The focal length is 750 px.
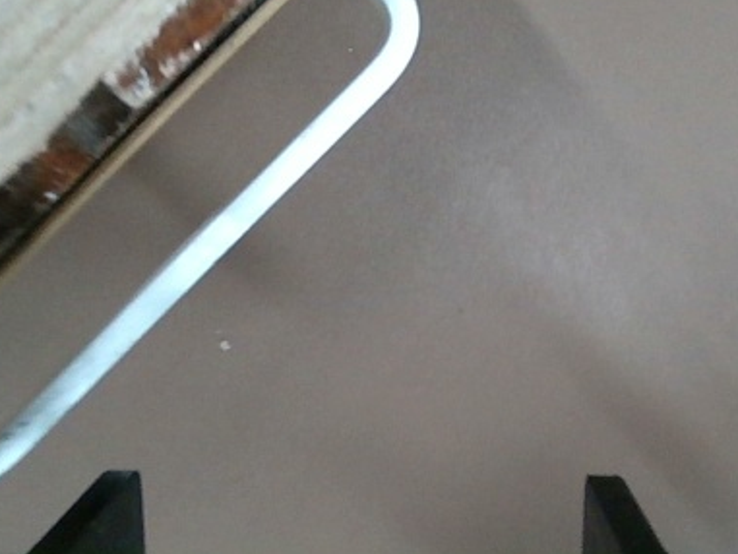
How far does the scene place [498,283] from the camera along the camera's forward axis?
1.144 ft

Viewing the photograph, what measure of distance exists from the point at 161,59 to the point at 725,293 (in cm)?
31.9

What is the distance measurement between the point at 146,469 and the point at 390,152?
177mm

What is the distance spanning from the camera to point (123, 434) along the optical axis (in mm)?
339

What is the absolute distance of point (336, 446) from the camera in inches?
13.92

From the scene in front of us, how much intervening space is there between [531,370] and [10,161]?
0.27 meters

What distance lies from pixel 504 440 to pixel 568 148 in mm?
143

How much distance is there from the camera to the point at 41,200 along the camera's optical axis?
13.8 cm

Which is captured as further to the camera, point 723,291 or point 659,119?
point 723,291

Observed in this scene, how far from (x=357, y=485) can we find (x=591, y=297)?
0.14m

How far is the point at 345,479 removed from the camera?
1.174 ft

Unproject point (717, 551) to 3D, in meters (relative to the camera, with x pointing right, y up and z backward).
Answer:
(0.185, -0.145, -0.395)

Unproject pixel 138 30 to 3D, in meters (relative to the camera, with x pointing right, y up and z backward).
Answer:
(-0.043, 0.047, -0.141)

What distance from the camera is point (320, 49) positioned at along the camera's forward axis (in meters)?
0.32

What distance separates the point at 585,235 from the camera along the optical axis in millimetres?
350

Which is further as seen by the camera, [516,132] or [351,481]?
[351,481]

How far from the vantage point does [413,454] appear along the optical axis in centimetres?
36.0

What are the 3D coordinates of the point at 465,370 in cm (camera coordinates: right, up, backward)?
(4.6, -4.4, -35.5)

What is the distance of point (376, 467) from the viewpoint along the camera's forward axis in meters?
0.36

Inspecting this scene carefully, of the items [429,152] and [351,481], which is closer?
[429,152]

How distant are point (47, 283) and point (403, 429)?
16.9cm
